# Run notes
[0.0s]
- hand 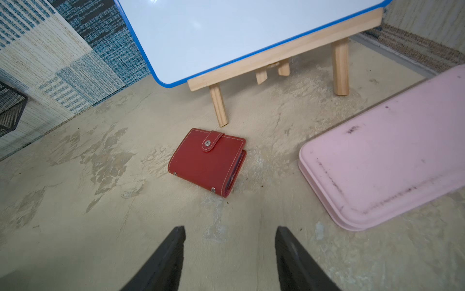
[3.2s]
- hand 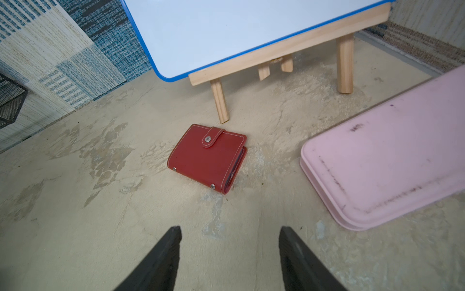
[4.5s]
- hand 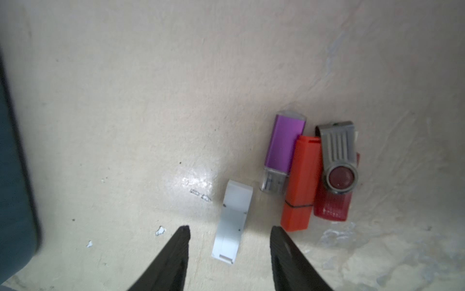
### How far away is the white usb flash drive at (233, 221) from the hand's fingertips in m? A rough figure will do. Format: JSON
{"value_m": 0.02}

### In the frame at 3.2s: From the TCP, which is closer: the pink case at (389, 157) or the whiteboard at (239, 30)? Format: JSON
{"value": "pink case"}

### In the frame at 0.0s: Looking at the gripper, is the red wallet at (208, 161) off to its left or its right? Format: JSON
{"value": "left"}

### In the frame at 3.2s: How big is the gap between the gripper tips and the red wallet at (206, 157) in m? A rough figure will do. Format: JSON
{"value_m": 0.14}

